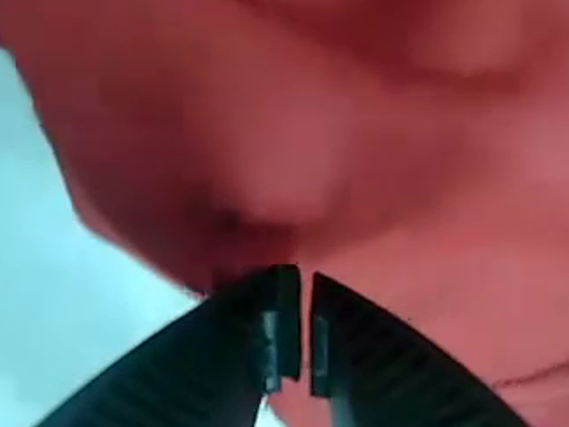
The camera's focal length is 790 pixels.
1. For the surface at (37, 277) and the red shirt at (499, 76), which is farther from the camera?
I think the surface at (37, 277).
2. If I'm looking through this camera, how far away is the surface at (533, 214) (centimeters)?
It's roughly 15.0 cm from the lens.
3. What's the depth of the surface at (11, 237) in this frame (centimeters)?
It's about 18.4 cm away.
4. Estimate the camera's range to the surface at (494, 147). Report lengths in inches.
I'd estimate 5.5 in.
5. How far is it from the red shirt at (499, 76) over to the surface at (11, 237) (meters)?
My estimate is 0.115 m.
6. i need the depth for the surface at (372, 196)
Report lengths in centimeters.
The surface at (372, 196) sits about 14.8 cm away.
